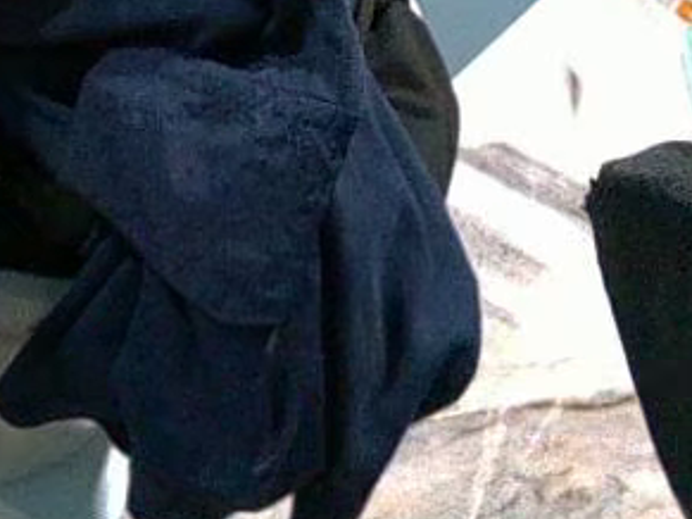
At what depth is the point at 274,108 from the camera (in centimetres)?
24.2

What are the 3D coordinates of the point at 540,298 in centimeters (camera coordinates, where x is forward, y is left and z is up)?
(125.7, -23.8, -4.5)

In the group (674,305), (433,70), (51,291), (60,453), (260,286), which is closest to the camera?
(674,305)

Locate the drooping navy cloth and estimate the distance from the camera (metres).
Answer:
[222, 170], 0.240 metres

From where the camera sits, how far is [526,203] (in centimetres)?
133.7

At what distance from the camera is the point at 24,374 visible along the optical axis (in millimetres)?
285

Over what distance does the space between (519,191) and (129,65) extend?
1127 millimetres

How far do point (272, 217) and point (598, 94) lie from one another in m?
1.39

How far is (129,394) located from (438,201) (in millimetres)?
114

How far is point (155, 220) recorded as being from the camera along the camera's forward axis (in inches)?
9.64

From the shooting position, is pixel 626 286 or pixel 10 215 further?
pixel 10 215

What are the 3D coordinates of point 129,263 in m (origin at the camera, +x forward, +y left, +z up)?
(0.260, 0.059, -0.001)

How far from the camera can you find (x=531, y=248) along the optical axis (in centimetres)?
129.5

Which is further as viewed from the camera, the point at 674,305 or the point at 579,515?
the point at 579,515

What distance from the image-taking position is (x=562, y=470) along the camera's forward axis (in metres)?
1.14

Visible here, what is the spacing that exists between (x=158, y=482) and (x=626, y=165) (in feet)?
0.70

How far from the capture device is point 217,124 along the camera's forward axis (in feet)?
0.79

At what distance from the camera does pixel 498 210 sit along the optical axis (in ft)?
4.27
